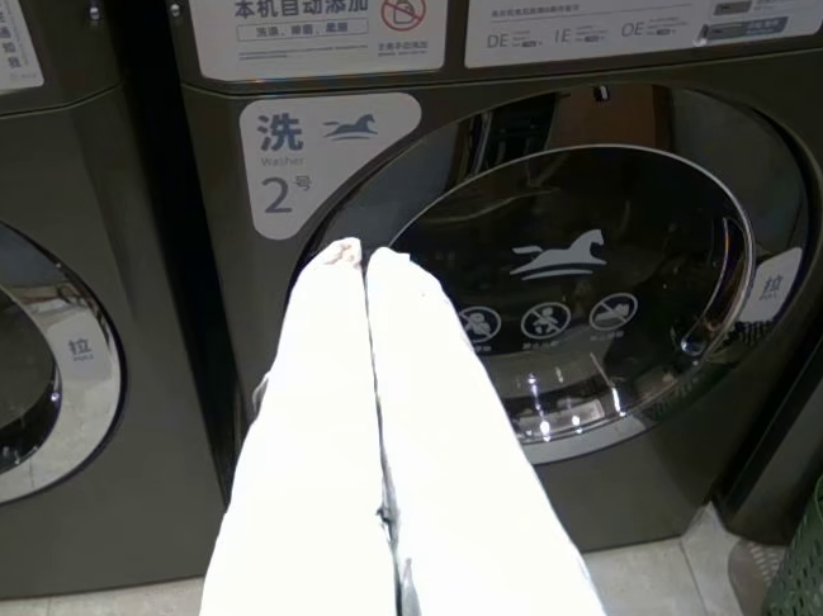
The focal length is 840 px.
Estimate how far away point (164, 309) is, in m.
0.912
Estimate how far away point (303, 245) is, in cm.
79.9
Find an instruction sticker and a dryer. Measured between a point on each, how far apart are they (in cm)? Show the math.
Instruction sticker: at (306, 8), depth ≈ 63.1 cm
Dryer: at (582, 88), depth ≈ 68.9 cm
Gap across the image ≈ 23.3 cm
Depth gap = 68.9 - 63.1 = 5.8 cm
Total distance = sqrt(gap across the image^2 + depth gap^2) = sqrt(23.3^2 + 5.8^2) = 24.0 cm
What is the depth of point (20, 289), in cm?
84.7
